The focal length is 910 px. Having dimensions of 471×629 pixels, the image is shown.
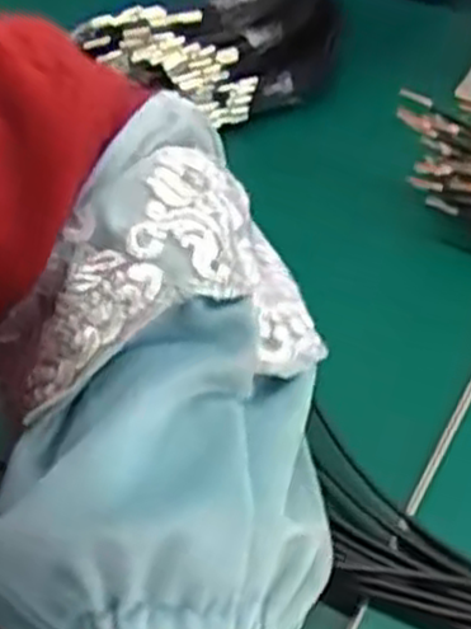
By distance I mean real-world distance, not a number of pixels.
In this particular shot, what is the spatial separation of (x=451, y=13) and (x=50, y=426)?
0.57 metres

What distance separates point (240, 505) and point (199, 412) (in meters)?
0.04

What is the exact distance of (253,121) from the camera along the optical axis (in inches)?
25.05

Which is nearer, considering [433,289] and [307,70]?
[433,289]

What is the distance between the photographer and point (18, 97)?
11.66 inches

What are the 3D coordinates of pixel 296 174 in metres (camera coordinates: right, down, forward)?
(0.041, -0.092, 0.626)

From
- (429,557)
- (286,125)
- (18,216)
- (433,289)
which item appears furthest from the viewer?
(286,125)

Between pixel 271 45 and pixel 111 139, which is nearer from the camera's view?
pixel 111 139

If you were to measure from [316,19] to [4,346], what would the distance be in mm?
396

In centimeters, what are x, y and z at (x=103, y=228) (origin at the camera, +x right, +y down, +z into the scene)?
(-4.6, -3.0, 32.7)

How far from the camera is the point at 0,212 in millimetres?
307

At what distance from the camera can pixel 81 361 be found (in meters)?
0.31

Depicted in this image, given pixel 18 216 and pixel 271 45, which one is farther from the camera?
pixel 271 45

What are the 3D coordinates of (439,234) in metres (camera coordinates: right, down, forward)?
(0.127, -0.049, 0.578)

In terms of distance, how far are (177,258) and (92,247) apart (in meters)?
0.03

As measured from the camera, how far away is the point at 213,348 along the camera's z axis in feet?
1.00

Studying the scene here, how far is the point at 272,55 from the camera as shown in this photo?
633 millimetres

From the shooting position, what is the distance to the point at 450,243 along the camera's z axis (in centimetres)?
57.4

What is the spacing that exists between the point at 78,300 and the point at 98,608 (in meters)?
0.11

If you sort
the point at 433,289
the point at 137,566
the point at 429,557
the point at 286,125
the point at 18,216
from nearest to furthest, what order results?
the point at 137,566 → the point at 18,216 → the point at 429,557 → the point at 433,289 → the point at 286,125

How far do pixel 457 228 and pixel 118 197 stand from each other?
294 mm

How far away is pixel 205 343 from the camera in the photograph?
30.8 cm

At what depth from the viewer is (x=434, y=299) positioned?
58.1cm
